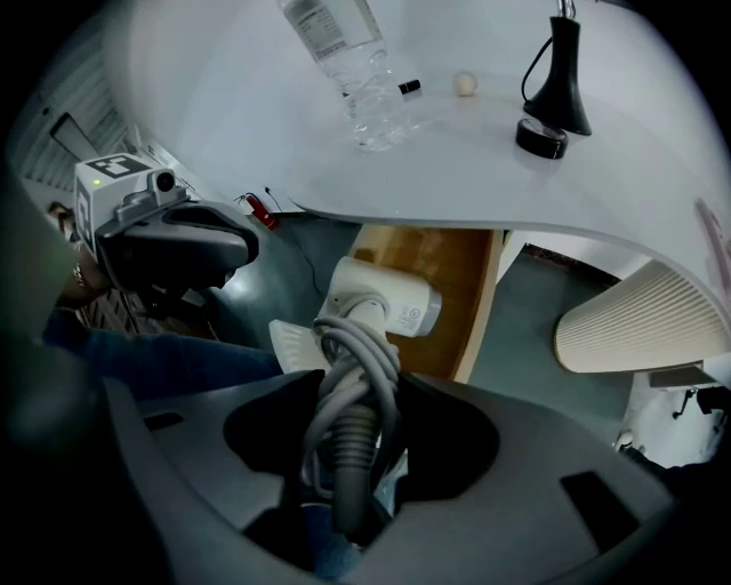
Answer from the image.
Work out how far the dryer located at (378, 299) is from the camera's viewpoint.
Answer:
0.137 meters
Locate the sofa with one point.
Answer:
not in the image
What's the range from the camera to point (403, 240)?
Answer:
0.351 meters
